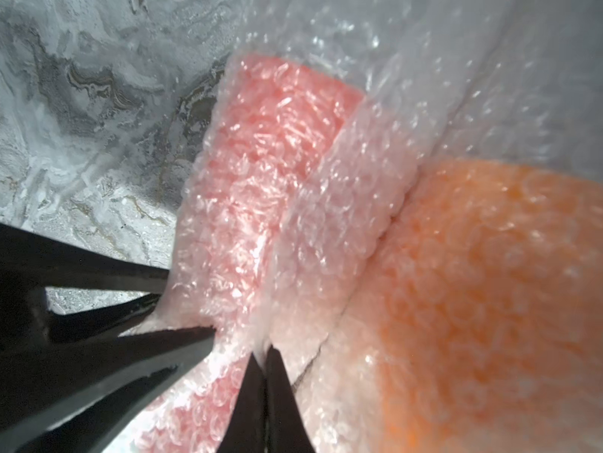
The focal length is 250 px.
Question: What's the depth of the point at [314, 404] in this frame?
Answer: 15.3 centimetres.

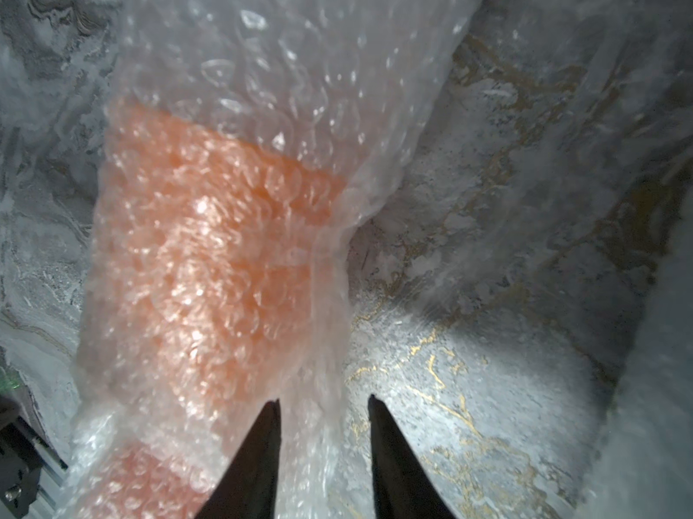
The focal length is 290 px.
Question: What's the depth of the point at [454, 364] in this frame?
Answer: 13.8 centimetres.

